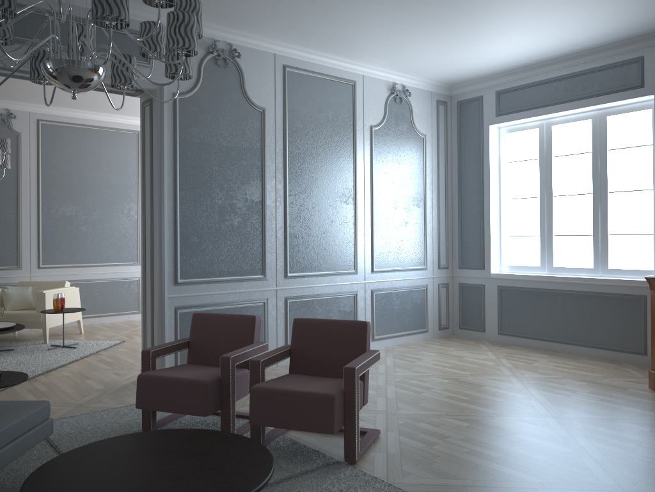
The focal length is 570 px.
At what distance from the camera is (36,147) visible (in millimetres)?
6976

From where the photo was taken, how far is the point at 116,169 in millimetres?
7592

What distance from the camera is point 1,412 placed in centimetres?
237

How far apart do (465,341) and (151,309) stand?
329 centimetres

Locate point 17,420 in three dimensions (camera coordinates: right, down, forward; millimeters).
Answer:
(-1240, 737, 2268)

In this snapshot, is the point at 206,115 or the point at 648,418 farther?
the point at 206,115

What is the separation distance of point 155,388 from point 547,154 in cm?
436

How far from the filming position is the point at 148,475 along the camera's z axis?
203cm

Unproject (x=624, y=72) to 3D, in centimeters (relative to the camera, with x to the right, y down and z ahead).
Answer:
(256, -141, 489)

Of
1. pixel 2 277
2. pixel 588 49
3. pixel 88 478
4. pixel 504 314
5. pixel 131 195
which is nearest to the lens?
pixel 88 478

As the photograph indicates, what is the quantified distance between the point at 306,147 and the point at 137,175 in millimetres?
3642

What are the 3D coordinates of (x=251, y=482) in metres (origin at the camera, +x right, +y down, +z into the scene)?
(-0.26, 0.85, 1.96)

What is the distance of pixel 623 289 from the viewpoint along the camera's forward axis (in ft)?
16.1

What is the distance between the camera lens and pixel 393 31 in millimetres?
4562

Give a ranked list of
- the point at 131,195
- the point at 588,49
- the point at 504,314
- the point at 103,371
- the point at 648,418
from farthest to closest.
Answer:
1. the point at 131,195
2. the point at 504,314
3. the point at 588,49
4. the point at 103,371
5. the point at 648,418

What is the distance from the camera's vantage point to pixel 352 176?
5.39 m

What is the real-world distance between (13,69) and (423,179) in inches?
153

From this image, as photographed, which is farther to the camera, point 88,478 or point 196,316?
point 196,316

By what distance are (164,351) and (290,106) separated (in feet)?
8.26

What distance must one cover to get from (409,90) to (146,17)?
2757 millimetres

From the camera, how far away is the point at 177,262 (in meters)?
4.24

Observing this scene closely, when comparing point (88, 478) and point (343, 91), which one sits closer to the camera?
point (88, 478)

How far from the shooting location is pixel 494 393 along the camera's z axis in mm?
3926
